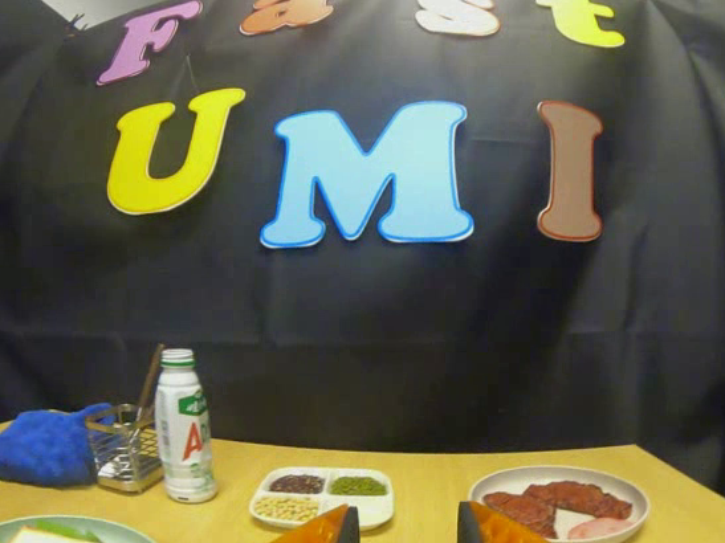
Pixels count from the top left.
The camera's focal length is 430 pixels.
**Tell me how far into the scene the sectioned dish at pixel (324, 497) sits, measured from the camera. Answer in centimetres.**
44 cm

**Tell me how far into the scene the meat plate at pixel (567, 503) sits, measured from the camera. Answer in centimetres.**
38 cm

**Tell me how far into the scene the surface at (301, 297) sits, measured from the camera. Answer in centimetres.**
72 cm

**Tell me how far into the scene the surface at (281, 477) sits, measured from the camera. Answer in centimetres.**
50 cm

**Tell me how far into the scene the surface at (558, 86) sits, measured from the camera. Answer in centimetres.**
75 cm

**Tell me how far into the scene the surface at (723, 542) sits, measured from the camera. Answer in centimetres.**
23 cm

